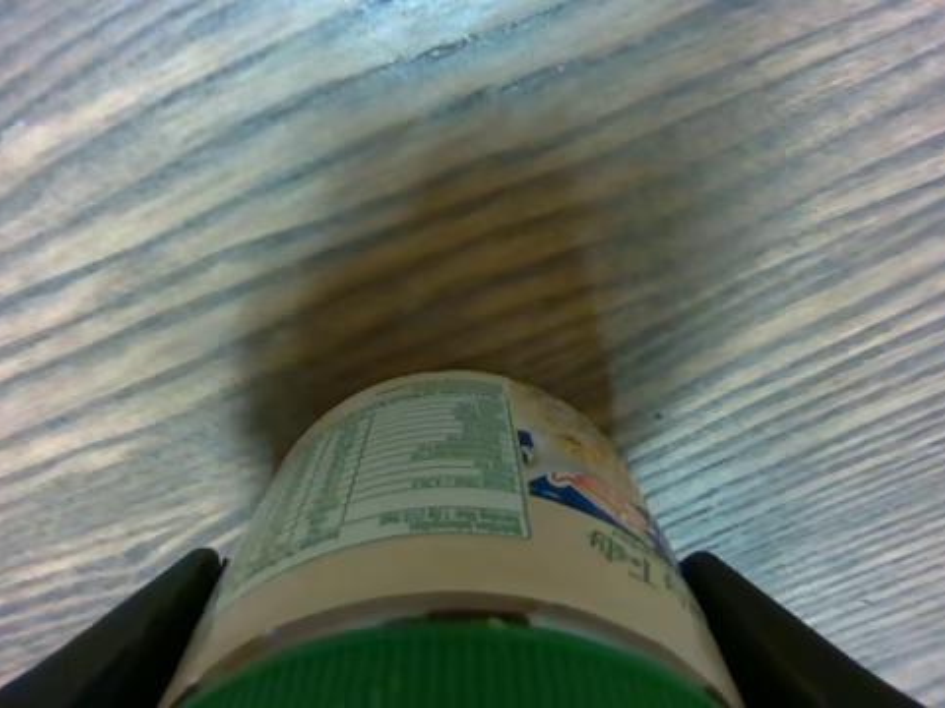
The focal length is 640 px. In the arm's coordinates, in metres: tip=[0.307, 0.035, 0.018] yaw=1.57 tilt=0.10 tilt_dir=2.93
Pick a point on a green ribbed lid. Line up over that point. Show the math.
Green ribbed lid: at (451, 665)
Going straight down, the gripper lands at: (462, 489)
Offset right in the image ≈ -0.001 m
Offset up in the image ≈ 0.021 m (measured in the arm's xy plane; from this camera angle, the point appears below the landing spot)
Image right, in the arm's axes = (cos(yaw), sin(yaw)) = (cos(1.57), sin(1.57)) = (0.001, 1.000)
Image up, in the arm's axes = (-sin(yaw), cos(yaw)) = (-1.000, 0.001)
Move = offset right · image right + offset up · image up = -0.001 · (0.001, 1.000) + 0.021 · (-1.000, 0.001) = (-0.021, -0.001) m
Target = tip + move = (0.307, 0.035) + (-0.021, -0.001) = (0.286, 0.034) m
Length of the move = √((-0.021)² + (-0.001)²) = 0.021 m
Lined up before the move (within 0.02 m)? 0.021 ≥ 0.02, so no
